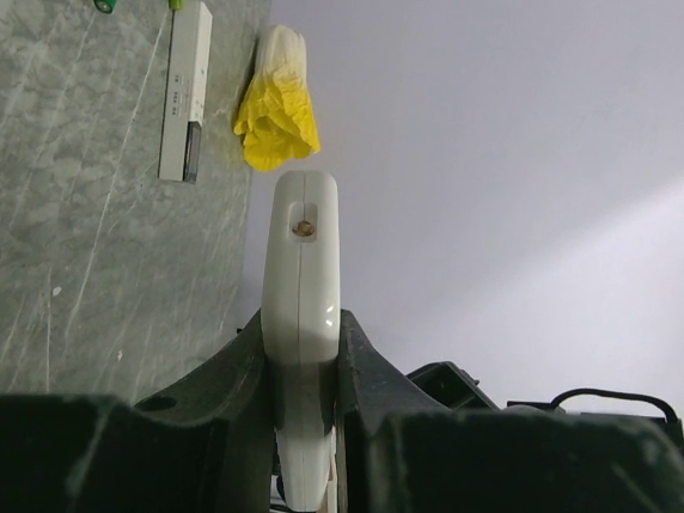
- lens-to-pixel (67, 102) distance (cm): 26
- pixel (7, 52) z-depth (cm): 21
- depth to pixel (594, 293) (cm): 85
- more distant: pixel (512, 72) or pixel (309, 339): pixel (512, 72)
- more distant of pixel (496, 223) / pixel (653, 478): pixel (496, 223)
- straight-line distance pixel (67, 102) to pixel (7, 52) (cm): 5
